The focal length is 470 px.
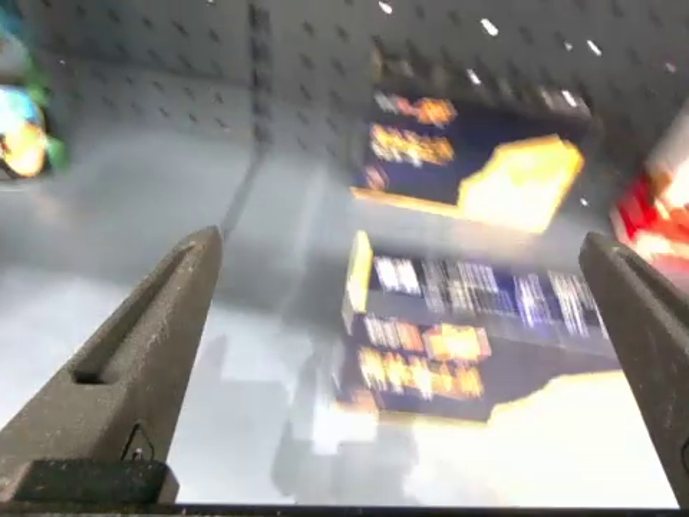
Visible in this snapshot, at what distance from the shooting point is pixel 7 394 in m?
0.27

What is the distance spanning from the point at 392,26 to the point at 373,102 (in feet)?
0.18

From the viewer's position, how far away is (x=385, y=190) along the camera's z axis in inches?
15.81

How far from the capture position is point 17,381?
10.74 inches

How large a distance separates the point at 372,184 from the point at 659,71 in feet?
0.79

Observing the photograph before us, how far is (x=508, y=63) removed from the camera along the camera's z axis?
1.154 ft

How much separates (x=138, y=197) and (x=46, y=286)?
9.8 centimetres

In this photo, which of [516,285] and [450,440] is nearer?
[516,285]

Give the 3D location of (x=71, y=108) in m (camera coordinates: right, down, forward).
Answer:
(-0.244, -0.134, 0.432)

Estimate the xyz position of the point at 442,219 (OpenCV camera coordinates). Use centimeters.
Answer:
(8.4, -3.4, 40.0)

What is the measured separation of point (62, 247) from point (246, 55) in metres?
0.20

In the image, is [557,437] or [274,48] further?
[274,48]

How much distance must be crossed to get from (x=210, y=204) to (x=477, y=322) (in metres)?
0.25

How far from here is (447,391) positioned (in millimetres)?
257

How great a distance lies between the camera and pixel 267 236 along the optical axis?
369mm

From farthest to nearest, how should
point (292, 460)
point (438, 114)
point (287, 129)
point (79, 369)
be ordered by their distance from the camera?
point (287, 129)
point (438, 114)
point (292, 460)
point (79, 369)

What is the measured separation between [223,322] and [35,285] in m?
0.12

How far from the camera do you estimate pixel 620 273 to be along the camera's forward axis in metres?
0.10

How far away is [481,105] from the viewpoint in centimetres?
33.5

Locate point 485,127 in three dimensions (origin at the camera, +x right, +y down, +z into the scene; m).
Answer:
(0.106, -0.099, 0.348)

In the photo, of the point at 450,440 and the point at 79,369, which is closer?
the point at 79,369

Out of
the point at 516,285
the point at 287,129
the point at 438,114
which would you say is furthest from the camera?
the point at 287,129

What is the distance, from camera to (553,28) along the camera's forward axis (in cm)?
33.1
